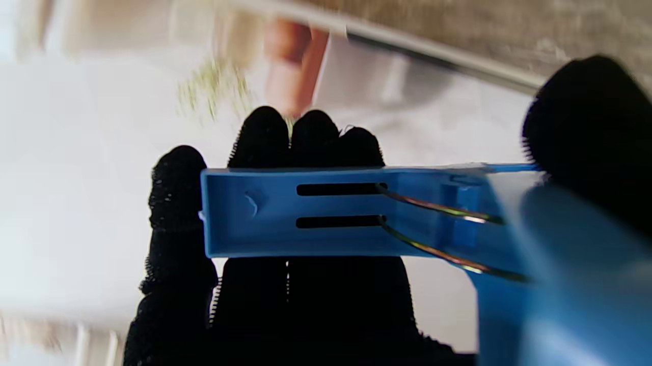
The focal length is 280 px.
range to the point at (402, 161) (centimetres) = 50.2
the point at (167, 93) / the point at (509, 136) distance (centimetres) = 59.3
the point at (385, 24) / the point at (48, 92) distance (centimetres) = 54.4
